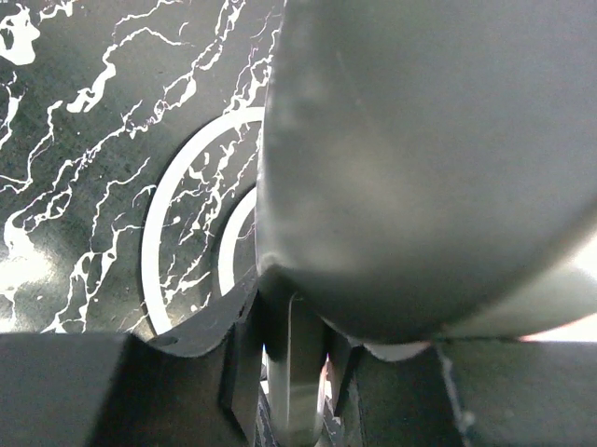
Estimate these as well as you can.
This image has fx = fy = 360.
Input: Range to point (122, 345)?
A. 5 cm
B. 8 cm
C. 4 cm
Output: C
Input: Range to point (20, 195)?
A. 44 cm
B. 26 cm
Output: B
Input: Is the separation between point (300, 225) and the camera under 3 cm?
A. No
B. Yes
Output: A
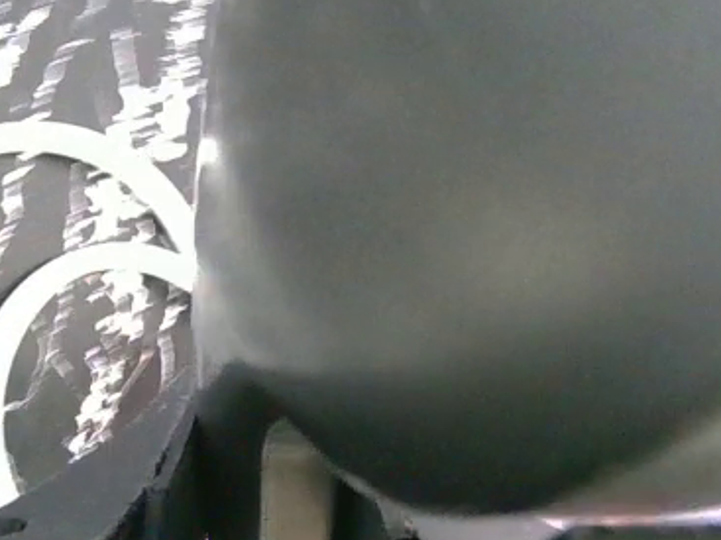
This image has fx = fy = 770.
Input: Range to point (439, 24)?
A. 6 cm
B. 4 cm
Output: A
Input: Range to point (407, 22)?
A. 3 cm
B. 6 cm
Output: B
Input: Is the separation between point (291, 501) and the camera under 4 cm?
A. No
B. Yes
Output: A
